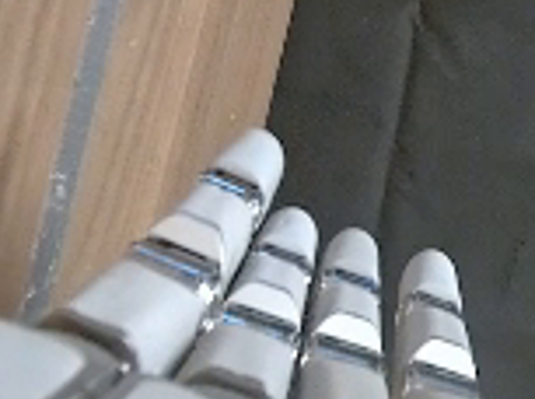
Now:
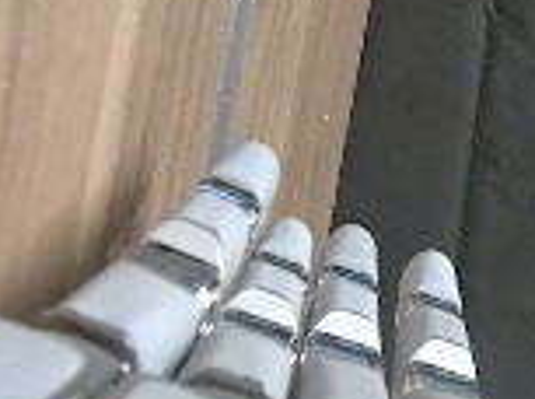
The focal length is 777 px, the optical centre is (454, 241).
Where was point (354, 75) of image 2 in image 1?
[272, 77]
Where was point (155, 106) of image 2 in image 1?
out of view
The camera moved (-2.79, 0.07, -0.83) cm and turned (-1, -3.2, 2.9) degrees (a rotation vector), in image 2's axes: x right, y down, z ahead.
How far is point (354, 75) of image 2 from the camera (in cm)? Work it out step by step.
In image 1: (272, 77)
Lens distortion: small, but non-square pixels can throw off triangulation
Depth ~ 49.8 cm
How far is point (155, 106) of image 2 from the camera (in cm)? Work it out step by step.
In image 1: out of view, so can't triangulate
Depth ~ 20.1 cm
